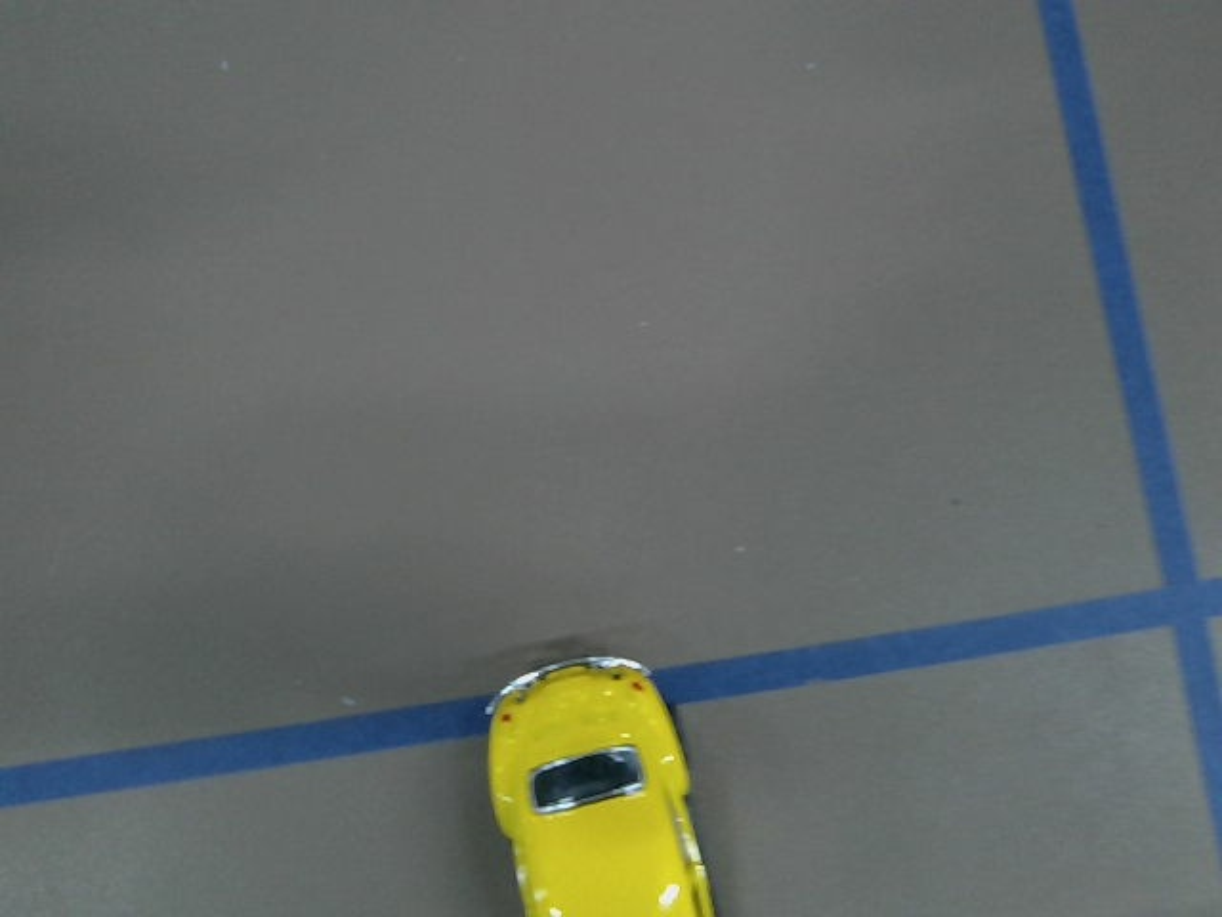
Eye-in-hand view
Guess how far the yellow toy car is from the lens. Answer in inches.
7.7 inches.
